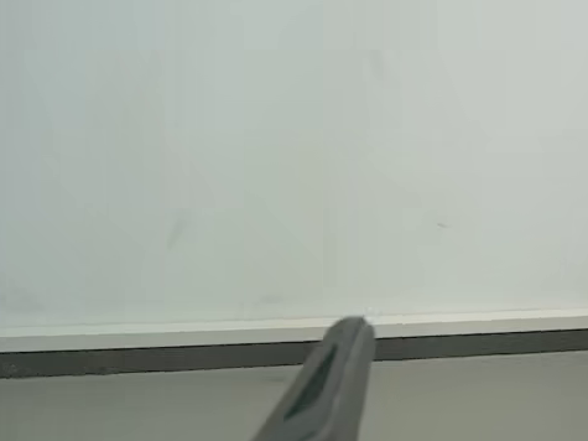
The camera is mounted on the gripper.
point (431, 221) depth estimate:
66.5 cm.
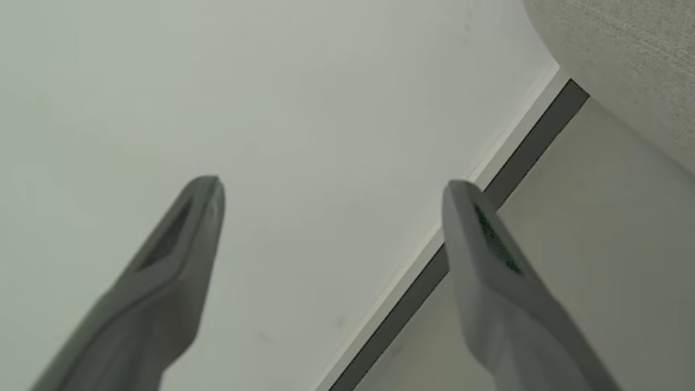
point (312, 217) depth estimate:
78.6 cm.
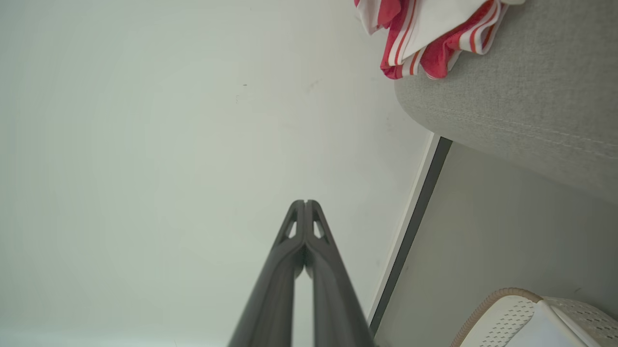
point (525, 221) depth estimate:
45.8 cm.
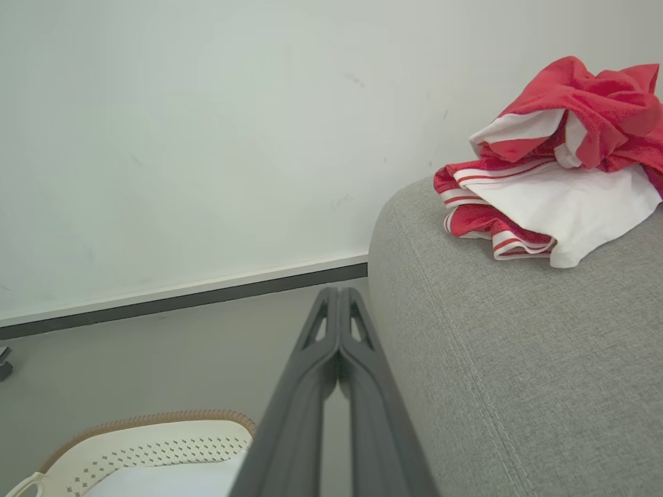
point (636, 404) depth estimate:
15.6 cm.
